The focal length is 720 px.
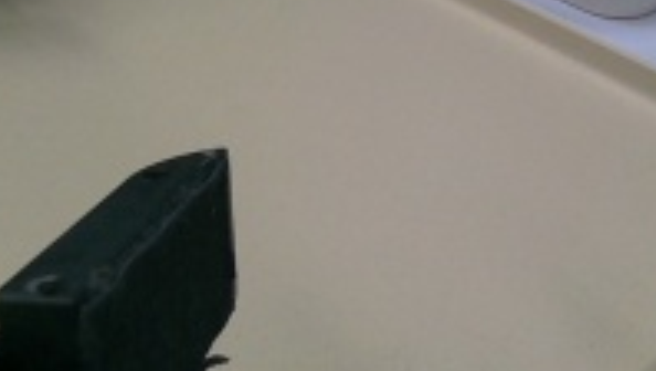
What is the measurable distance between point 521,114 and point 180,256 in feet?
0.703

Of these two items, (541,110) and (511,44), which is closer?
(541,110)

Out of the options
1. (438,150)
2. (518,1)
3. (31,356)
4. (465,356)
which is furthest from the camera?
(518,1)

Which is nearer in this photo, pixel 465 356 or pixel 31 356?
pixel 31 356

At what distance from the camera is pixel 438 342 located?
0.652 ft

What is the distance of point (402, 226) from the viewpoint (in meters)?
0.233

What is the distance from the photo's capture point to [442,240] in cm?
22.7

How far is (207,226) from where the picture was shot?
0.086m

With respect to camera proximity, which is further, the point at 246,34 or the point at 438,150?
the point at 246,34

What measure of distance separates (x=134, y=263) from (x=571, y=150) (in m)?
0.211

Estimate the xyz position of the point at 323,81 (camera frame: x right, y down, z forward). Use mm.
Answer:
(-1, -44, 301)

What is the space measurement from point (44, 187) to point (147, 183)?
0.630 feet

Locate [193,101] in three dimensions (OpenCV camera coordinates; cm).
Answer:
(-5.2, -3.4, 29.7)

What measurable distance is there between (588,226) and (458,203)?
4.3 cm

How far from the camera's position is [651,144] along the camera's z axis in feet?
0.828

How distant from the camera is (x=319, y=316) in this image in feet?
0.688

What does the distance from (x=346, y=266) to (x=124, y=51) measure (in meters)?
0.165

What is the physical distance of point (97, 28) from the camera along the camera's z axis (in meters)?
0.346

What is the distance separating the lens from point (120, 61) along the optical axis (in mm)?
323

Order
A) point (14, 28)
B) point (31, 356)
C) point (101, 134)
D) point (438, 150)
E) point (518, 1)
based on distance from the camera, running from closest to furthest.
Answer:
1. point (31, 356)
2. point (438, 150)
3. point (101, 134)
4. point (518, 1)
5. point (14, 28)

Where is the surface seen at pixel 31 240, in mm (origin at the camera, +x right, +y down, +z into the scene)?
(-91, 16, 244)

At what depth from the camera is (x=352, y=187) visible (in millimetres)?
250
